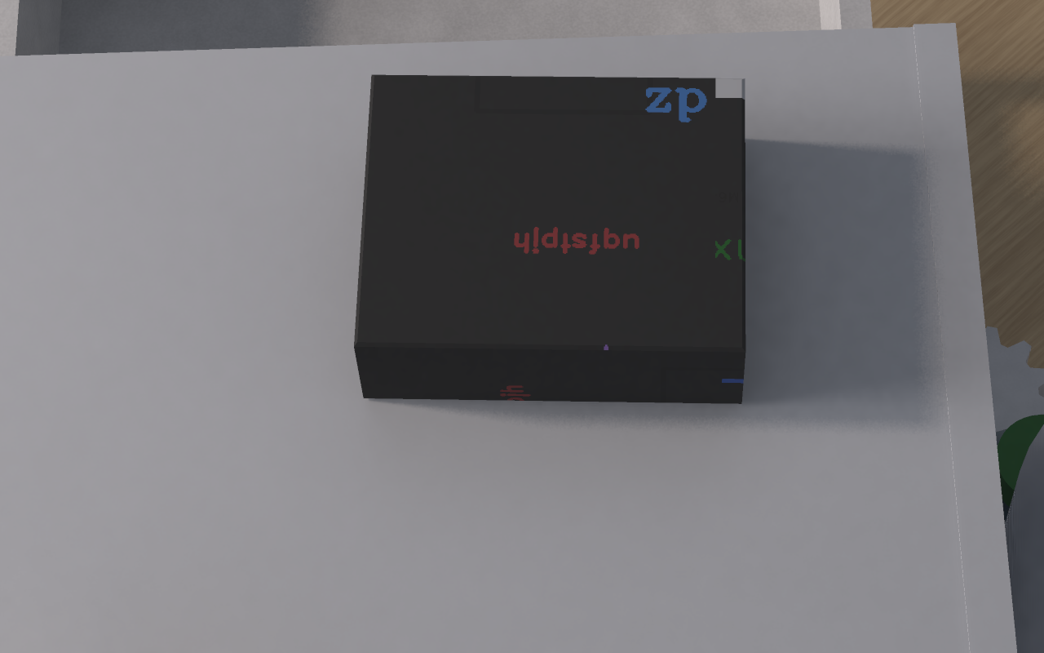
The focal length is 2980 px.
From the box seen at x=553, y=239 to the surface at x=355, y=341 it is 5 centimeters.
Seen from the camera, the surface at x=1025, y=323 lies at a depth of 108 centimeters.
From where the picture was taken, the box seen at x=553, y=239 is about 68 centimeters away.
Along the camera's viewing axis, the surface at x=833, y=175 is 72 centimeters out.
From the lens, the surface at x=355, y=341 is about 67 centimeters away.
